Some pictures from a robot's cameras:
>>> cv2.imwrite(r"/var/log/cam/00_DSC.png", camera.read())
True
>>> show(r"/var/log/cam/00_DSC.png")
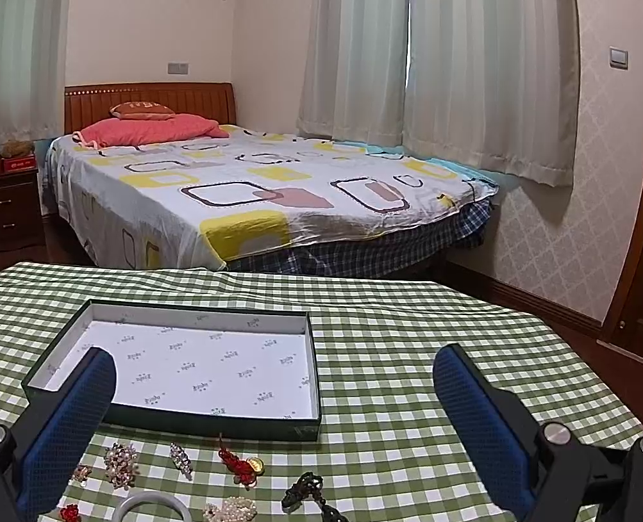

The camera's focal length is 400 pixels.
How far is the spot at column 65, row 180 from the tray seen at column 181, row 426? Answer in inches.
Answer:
72.0
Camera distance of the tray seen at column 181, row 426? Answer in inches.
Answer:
13.8
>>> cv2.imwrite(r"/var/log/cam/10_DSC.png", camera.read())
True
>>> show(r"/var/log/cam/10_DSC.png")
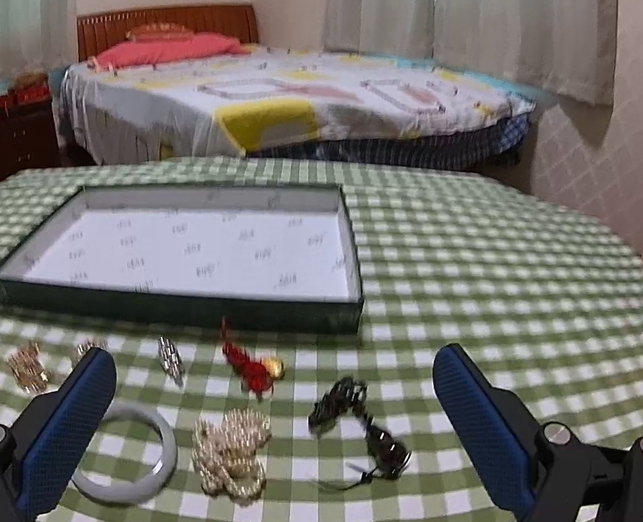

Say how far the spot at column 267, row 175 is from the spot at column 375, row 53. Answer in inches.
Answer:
64.7
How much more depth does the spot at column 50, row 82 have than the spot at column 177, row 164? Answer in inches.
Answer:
47.7
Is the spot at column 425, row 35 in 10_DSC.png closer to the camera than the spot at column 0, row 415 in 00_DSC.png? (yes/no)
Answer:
no
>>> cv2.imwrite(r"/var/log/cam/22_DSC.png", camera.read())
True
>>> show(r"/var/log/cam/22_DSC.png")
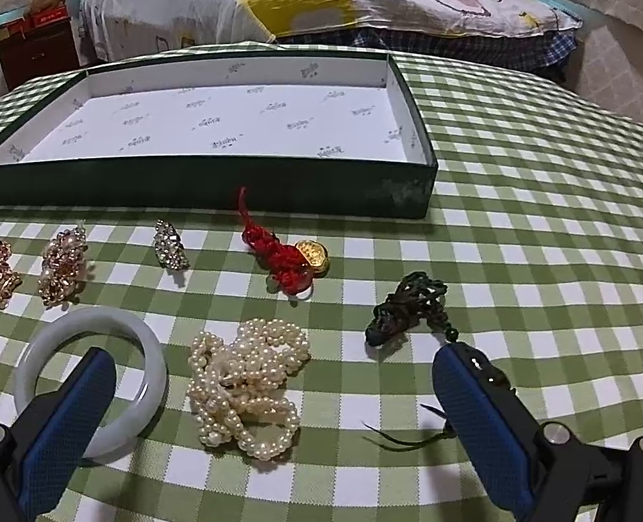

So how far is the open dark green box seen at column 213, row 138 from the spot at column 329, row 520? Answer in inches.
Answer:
10.2
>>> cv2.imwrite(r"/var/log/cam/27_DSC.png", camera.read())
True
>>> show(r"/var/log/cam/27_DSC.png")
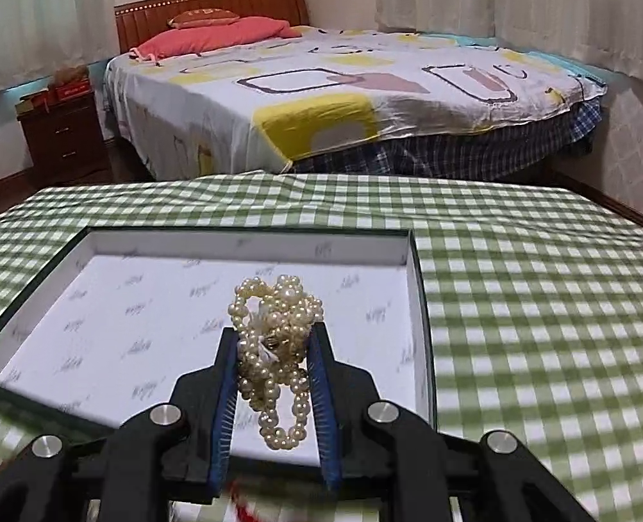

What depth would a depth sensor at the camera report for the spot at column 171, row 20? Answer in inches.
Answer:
77.1
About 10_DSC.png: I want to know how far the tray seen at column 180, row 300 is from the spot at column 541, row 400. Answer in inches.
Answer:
10.7
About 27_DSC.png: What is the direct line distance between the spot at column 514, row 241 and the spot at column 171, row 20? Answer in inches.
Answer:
95.4
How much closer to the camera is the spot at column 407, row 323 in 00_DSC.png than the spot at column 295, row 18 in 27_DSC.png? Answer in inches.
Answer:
74.2
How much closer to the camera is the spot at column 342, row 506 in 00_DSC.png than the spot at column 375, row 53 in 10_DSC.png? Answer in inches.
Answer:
61.9
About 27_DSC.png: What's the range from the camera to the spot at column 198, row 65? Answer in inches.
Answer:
47.7
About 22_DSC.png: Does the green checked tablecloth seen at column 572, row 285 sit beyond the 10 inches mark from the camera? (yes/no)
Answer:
no
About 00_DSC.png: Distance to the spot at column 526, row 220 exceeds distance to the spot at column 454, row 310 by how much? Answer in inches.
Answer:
38.3
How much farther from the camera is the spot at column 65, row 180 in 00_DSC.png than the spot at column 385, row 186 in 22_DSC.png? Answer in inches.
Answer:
57.4
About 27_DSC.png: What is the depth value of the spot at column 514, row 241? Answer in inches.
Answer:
14.5
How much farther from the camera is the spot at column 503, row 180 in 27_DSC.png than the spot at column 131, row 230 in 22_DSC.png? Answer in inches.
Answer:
30.8
